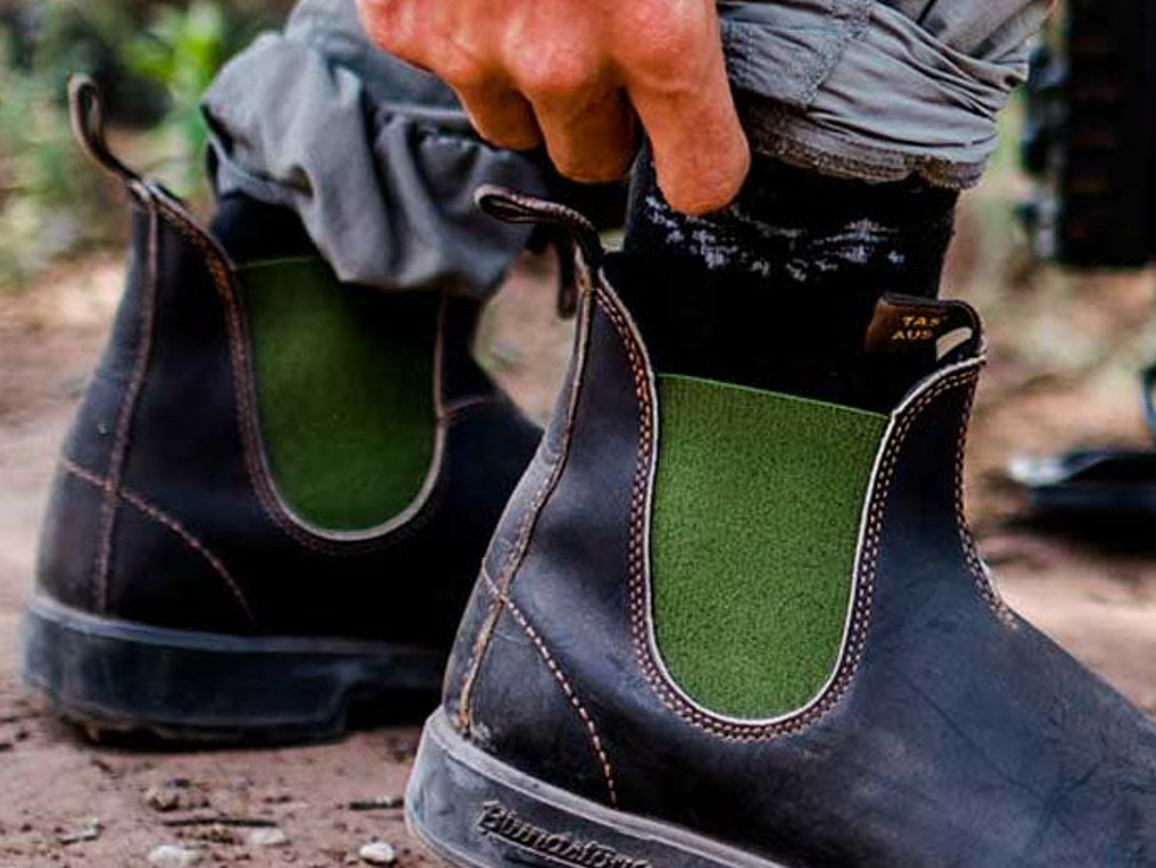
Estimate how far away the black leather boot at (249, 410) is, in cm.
201.1
